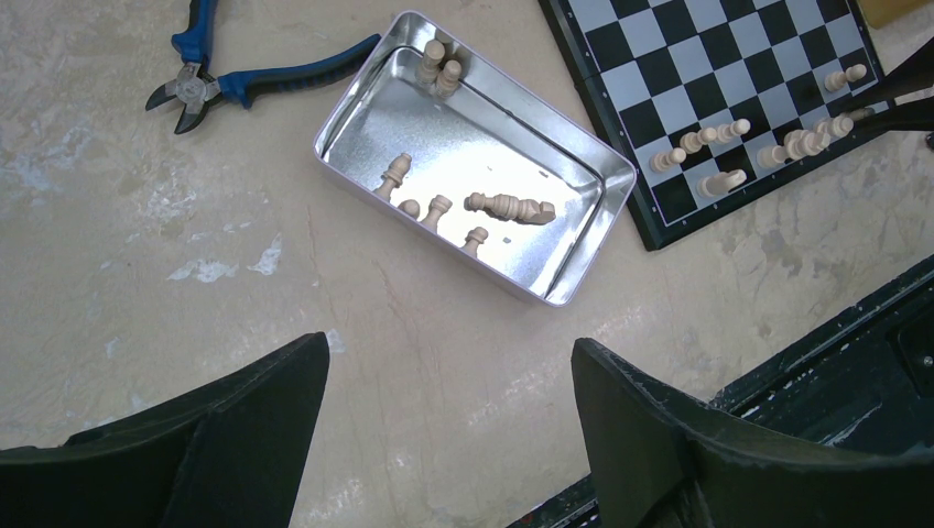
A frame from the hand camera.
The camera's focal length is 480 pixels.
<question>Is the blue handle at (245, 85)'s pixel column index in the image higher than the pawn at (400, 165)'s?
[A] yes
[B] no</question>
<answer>[B] no</answer>
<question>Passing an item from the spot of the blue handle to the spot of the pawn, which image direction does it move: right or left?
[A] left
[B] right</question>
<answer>[B] right</answer>
